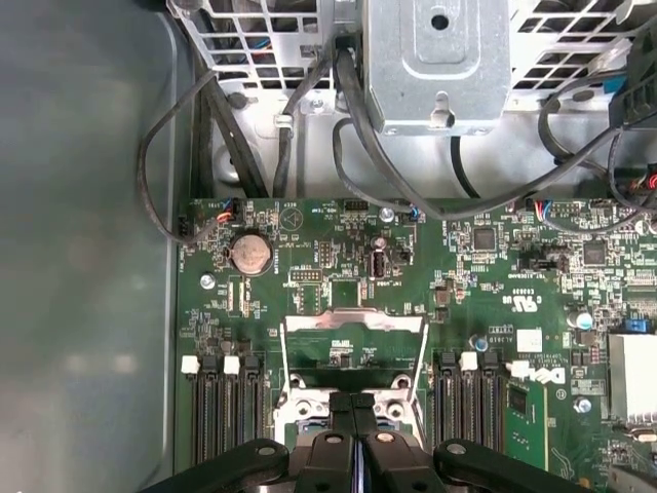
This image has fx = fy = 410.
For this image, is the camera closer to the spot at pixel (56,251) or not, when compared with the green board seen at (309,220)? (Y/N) Y
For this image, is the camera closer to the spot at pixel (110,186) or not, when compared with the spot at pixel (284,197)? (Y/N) Y
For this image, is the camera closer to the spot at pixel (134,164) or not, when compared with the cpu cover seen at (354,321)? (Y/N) Y
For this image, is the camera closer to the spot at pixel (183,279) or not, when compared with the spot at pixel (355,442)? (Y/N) N
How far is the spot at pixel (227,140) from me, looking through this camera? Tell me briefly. The depth of the spot at pixel (227,140) is 9.0 inches.
